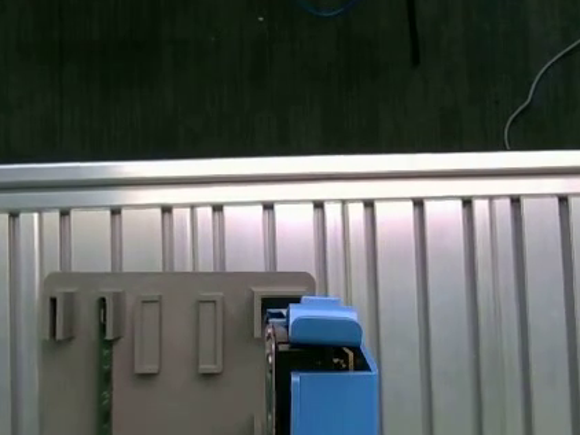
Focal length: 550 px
Question: depth check: the surface at column 114, row 2 vs the surface at column 309, row 214, which is farther
a: the surface at column 114, row 2
b: the surface at column 309, row 214
Answer: a

Question: Can you tell how far the surface at column 177, row 401 is from the camera?
a: 397 mm
b: 583 mm
Answer: a

Question: What's the range from the camera to the surface at column 561, row 172?
a: 1613 mm
b: 691 mm
c: 1056 mm
d: 452 mm
Answer: d

Question: Camera distance of the surface at column 345, row 328?
a: 123 mm
b: 81 mm
Answer: a

Question: how far the surface at column 114, row 2 from the surface at column 309, row 214
a: 1089 mm
b: 508 mm
c: 2335 mm
d: 237 mm
Answer: a

Question: Tell me the distance from the camera to the surface at column 51, row 353.
a: 398 mm
b: 769 mm
Answer: a

Question: Is the gap between the camera and the surface at column 98, row 220 smaller than 300 mm?
a: Yes
b: No
Answer: b

